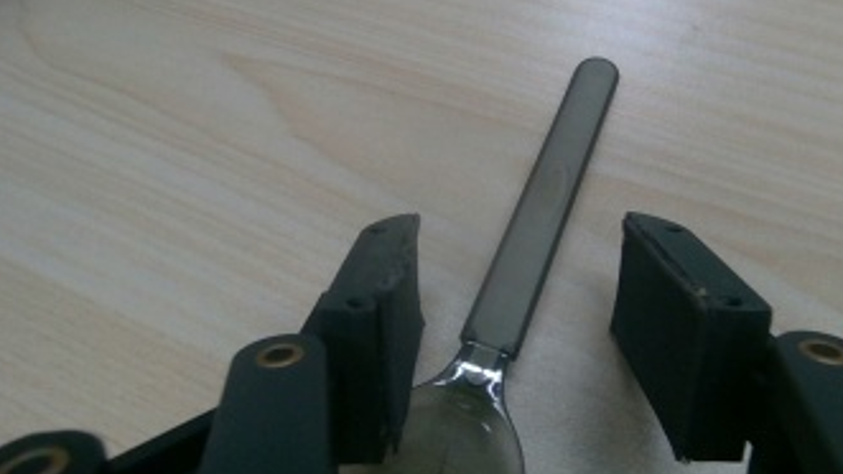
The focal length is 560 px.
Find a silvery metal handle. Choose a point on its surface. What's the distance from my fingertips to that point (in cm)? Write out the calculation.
Where the fingertips would meet: pixel (514, 251), depth ≈ 11.2 cm
Silvery metal handle: pixel (495, 327), depth ≈ 10.6 cm
Forward = object depth − fingertip depth = 10.6 − 11.2 = -0.6 cm
Right of the fingertips ≈ -0.4 cm
Down from the fingertips ≈ 1.4 cm
Total distance = √(forward² + right² + down²) = √((-0.6)² + (-0.4)² + 1.4²) = 1.6 cm
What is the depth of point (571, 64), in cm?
14.8
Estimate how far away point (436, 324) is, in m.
0.11
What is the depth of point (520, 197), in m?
0.12
